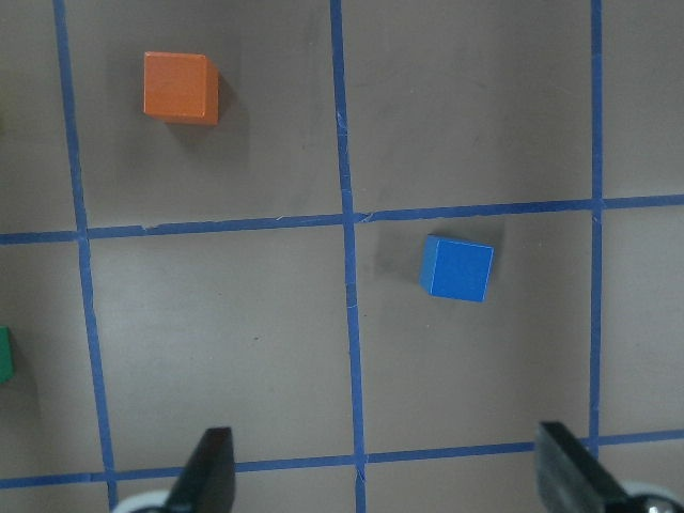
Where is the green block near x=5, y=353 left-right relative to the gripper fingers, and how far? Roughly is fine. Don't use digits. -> Left by three hundred twenty-five millimetres.
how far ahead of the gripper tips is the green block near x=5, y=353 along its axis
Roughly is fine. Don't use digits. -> Two hundred eighty-nine millimetres.
